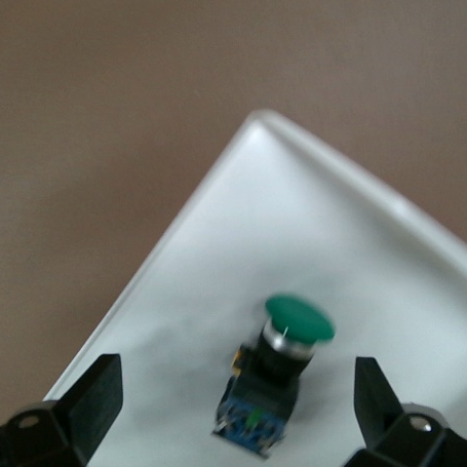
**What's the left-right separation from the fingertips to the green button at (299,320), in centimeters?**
3.1 cm right

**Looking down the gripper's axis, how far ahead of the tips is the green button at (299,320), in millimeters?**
roughly 88 mm

